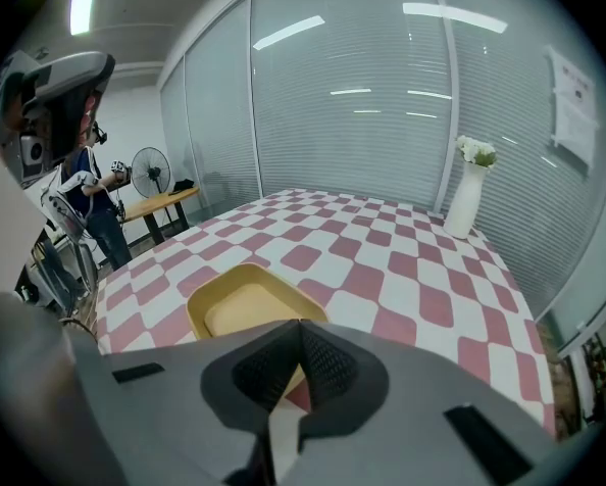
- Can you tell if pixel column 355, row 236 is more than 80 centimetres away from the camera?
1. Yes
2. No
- 2. No
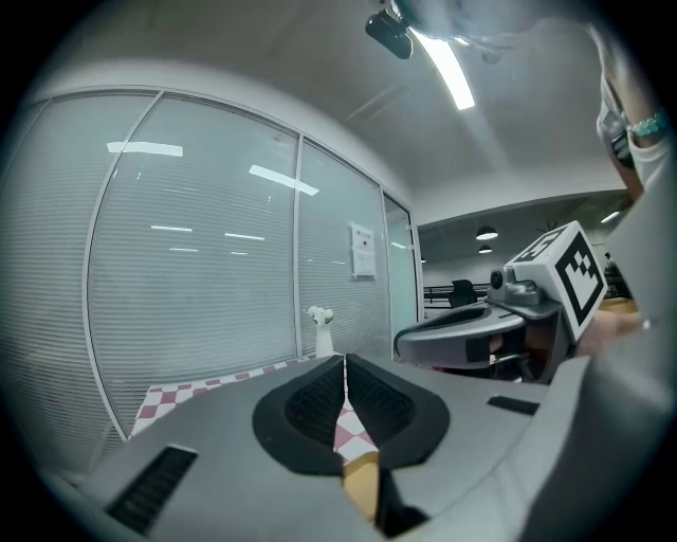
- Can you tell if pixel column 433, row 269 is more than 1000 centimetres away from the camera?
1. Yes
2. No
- 2. No
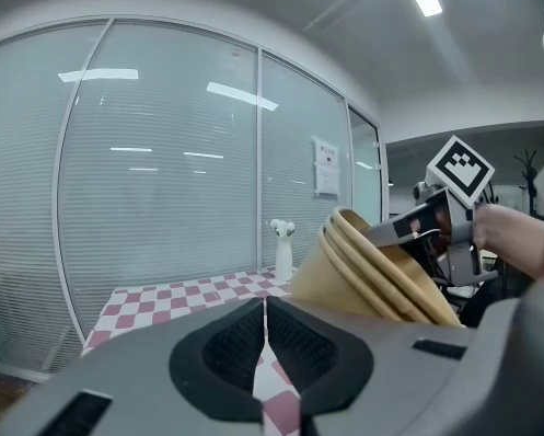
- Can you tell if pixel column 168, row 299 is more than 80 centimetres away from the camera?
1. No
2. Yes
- 1. No
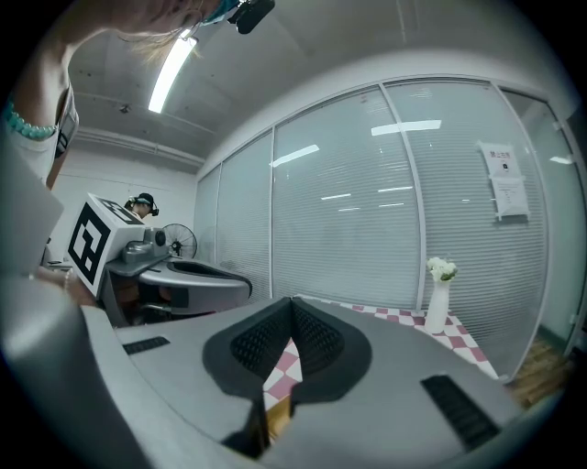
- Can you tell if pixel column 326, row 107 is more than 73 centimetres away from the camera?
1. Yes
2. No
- 1. Yes
